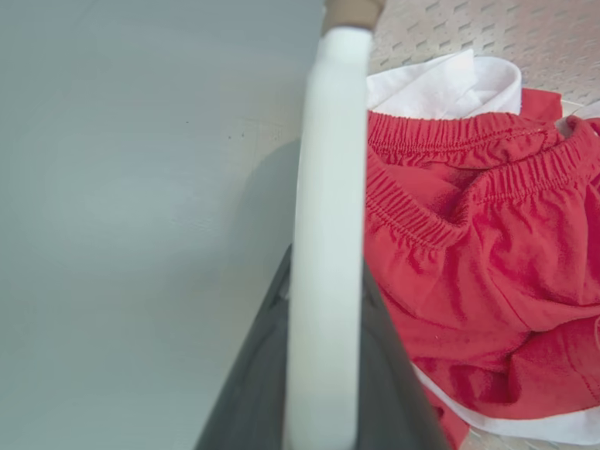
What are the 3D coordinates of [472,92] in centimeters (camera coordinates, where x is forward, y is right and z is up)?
(18.9, 8.8, 6.7)

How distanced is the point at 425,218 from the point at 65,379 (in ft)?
0.668

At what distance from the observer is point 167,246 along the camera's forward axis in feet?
0.688

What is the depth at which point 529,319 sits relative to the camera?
7.19 inches

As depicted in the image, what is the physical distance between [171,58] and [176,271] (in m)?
0.113

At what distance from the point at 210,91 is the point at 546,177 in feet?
0.576

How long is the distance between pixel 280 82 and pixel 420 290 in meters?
0.137

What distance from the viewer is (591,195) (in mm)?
183

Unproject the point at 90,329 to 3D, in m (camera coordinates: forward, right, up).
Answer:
(0.203, -0.111, -0.056)

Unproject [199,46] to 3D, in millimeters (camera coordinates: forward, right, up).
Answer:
(206, -53, 95)

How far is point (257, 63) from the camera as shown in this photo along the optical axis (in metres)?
0.213

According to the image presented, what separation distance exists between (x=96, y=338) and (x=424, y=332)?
0.571 ft

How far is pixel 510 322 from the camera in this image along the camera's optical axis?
18.3 centimetres

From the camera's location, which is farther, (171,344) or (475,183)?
(171,344)

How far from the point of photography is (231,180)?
0.215 m

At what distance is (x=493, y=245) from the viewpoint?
0.593 feet

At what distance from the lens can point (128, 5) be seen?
195 mm

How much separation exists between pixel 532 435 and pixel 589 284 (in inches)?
3.28

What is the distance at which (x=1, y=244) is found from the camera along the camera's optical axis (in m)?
0.192
